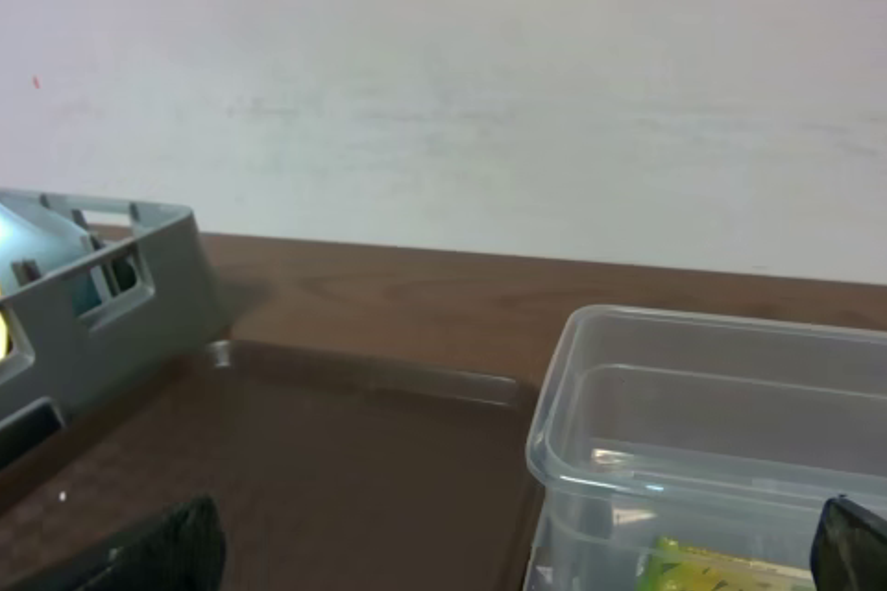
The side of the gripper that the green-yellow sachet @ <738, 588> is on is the right.
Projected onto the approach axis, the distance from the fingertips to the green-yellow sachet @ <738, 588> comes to 12.1 cm.
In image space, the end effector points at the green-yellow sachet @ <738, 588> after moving down.
